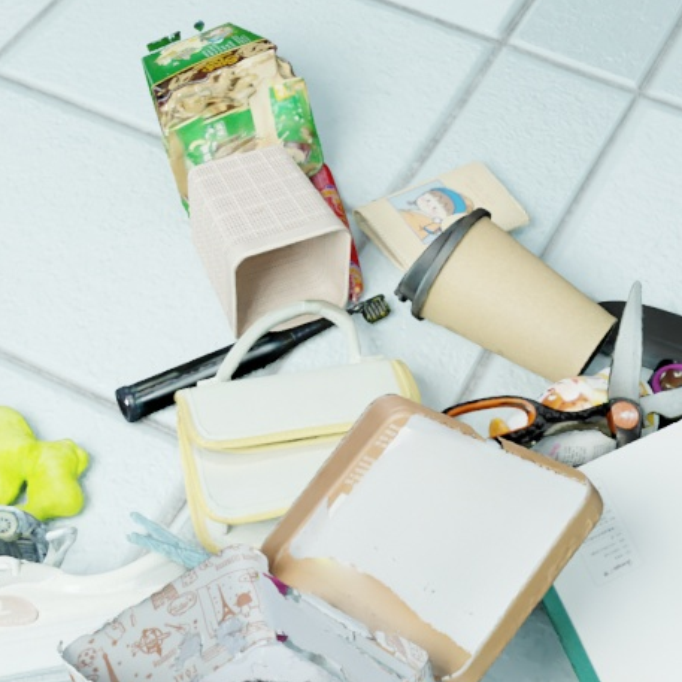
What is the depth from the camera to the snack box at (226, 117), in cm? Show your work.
Opposite edges: (148, 45), (340, 213)
True size parallel to the image plane ~ 19.8 cm
Size in the image = sqrt((340 - 148)**2 + (213 - 45)**2) = 255 px
Focal length ~ 1370 px
Depth = focal length * true size / size in the image = 1370 * 19.8 / 255 = 106.4 cm
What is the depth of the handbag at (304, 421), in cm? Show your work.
Opposite edges: (200, 541), (402, 362)
True size parallel to the image plane ~ 18.0 cm
Size in the image = sqrt((402 - 200)**2 + (541 - 362)**2) = 270 px
Depth = focal length * true size / size in the image = 1370 * 18.0 / 270 = 91.3 cm
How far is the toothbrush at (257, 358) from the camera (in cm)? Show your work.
Opposite edges: (118, 408), (387, 304)
True size parallel to the image plane ~ 20.5 cm
Size in the image = sqrt((387 - 118)**2 + (408 - 304)**2) = 288 px
Depth = focal length * true size / size in the image = 1370 * 20.5 / 288 = 97.5 cm
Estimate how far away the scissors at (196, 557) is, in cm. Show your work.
Opposite edges: (131, 515), (288, 592)
True size parallel to the image plane ~ 10.5 cm
Size in the image = sqrt((288 - 131)**2 + (592 - 515)**2) = 175 px
Depth = focal length * true size / size in the image = 1370 * 10.5 / 175 = 82.2 cm
